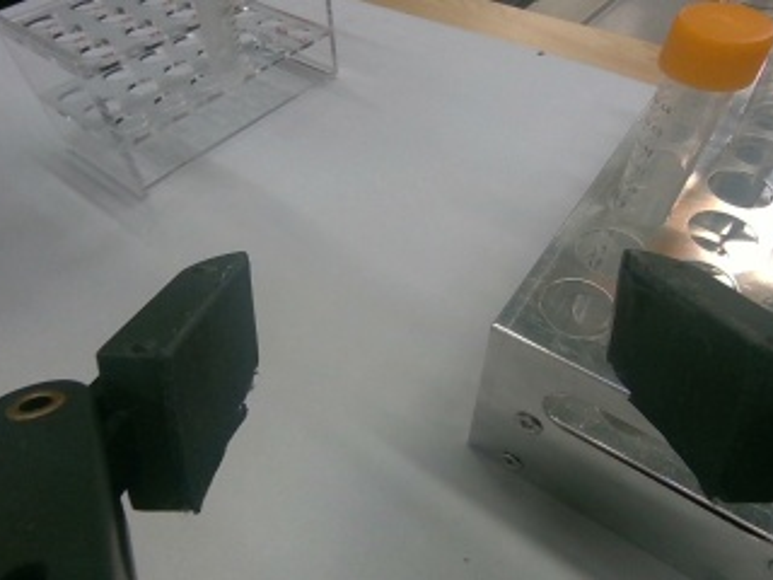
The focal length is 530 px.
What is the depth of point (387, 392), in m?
0.202
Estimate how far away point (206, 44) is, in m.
0.268
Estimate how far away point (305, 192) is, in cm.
27.8
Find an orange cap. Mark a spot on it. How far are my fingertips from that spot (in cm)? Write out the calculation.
Where the fingertips would meet: pixel (437, 320), depth ≈ 11.2 cm
Orange cap: pixel (718, 42), depth ≈ 10.9 cm
Ahead = object depth - fingertip depth = 10.9 - 11.2 = -0.3 cm
Right of the fingertips ≈ 5.9 cm
Down from the fingertips ≈ -5.9 cm
Straight-line distance = √(ahead² + right² + down²) = √((-0.3)² + 5.9² + (-5.9)²) = 8.3 cm
